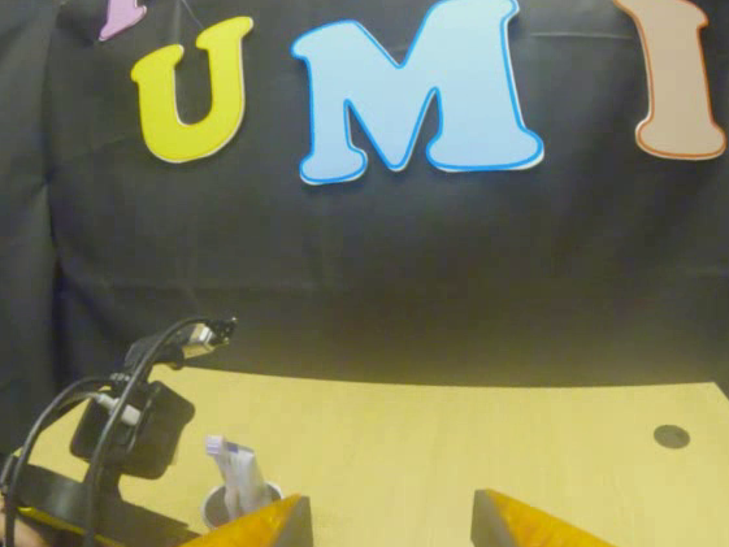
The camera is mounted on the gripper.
Distance of pixel (541, 182) relative to pixel (102, 215) in m? Number only.
0.895
Straight-line distance, pixel (500, 194) to pixel (37, 380) in m? Number only.
1.124
distance from pixel (494, 385) to pixel (383, 166) in m? Number only.
0.423
How far is pixel (383, 166) from me, looking through this camera in m? Number only.
0.586
How far does the camera sit from pixel (37, 380) in m? Number only.
0.782
From where this photo was taken, how far away is pixel (541, 182) in m? Number only.
0.504
I want the depth gap: how far behind pixel (500, 194) is pixel (102, 215) in m? Number only.
0.292
Which is closer to where the photo was taken from, pixel (165, 307) or pixel (494, 385)?
pixel (494, 385)
